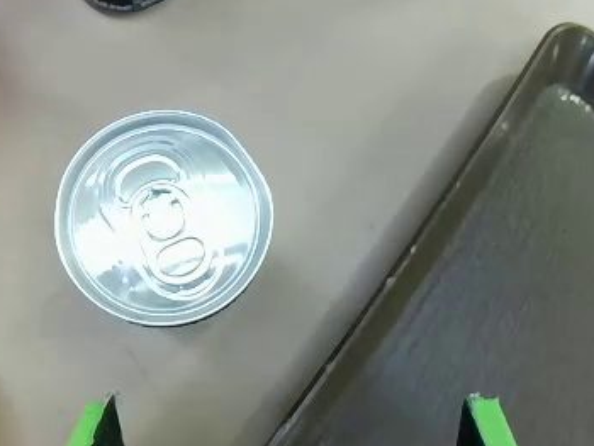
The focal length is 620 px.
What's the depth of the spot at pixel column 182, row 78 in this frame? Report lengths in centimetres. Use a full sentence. The distance between the lens and the spot at pixel column 182, row 78 is 26.6 centimetres.
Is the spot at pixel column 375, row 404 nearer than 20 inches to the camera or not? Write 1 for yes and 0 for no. 1
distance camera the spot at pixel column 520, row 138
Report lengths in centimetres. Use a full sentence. In this image, the depth of the spot at pixel column 520, row 138 is roughly 28.3 centimetres.
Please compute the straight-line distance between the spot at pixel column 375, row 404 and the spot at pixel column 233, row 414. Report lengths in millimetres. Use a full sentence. distance from the spot at pixel column 375, row 404 to the spot at pixel column 233, row 414 is roughly 59 millimetres
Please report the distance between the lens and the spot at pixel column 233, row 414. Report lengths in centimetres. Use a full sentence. The spot at pixel column 233, row 414 lies at roughly 24.1 centimetres from the camera.
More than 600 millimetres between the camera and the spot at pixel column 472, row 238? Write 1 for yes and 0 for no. 0
